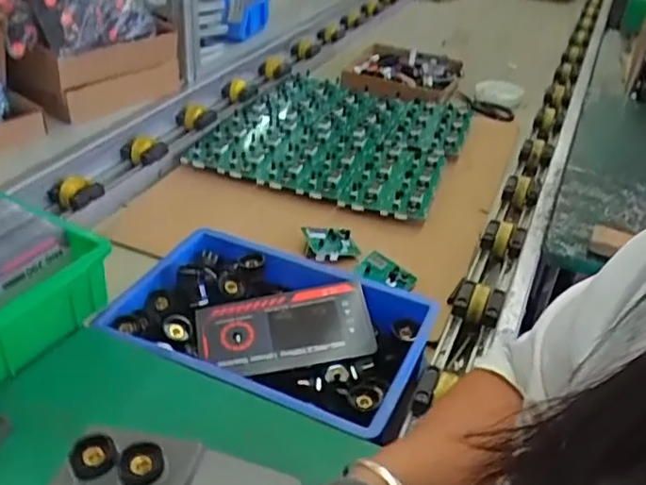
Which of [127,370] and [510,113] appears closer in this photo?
[127,370]

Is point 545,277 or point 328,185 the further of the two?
point 328,185

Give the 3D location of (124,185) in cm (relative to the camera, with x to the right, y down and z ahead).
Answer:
(-29.2, -8.4, 93.5)

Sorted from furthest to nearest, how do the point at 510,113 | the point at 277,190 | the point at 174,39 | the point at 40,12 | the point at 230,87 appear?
the point at 510,113 > the point at 230,87 > the point at 174,39 > the point at 277,190 > the point at 40,12

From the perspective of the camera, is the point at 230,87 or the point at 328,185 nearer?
the point at 328,185

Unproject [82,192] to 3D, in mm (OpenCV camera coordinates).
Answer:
(-321, -66, 850)

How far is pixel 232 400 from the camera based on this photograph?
1.822ft

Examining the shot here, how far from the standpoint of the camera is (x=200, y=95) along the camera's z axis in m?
1.135

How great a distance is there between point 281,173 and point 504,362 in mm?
605

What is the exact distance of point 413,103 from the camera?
1262mm

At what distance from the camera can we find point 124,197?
91.9 cm

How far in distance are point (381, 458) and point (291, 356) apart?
264mm

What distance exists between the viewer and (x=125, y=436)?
0.454 m

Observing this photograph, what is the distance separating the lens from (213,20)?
125.6cm

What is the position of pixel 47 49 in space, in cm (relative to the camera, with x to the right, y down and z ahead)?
(-36.6, -25.7, 84.8)

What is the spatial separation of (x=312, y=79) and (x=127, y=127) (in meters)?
0.488

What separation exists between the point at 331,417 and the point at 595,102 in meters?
0.973

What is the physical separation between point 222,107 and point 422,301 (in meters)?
0.647

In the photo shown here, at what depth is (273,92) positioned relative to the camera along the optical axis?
1258 mm

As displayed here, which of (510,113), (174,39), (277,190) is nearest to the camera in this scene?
(277,190)

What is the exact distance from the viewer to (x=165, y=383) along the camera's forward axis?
0.570m

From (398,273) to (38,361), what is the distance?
1.394 feet

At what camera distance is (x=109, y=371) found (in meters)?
0.574
